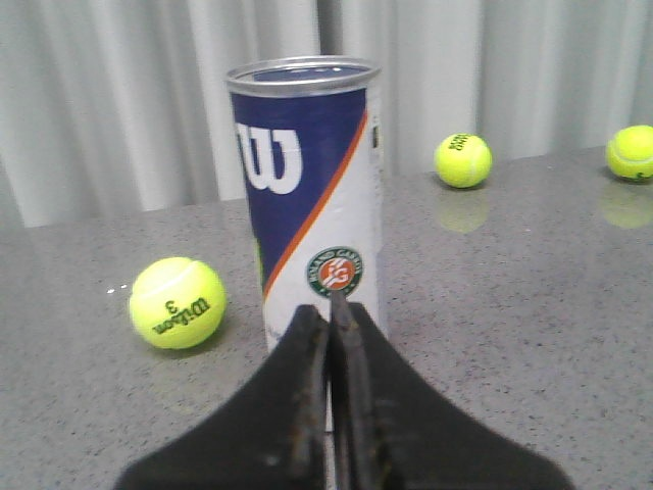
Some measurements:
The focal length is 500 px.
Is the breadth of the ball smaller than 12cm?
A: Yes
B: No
A
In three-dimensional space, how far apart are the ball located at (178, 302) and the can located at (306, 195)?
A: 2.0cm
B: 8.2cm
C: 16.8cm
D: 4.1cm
C
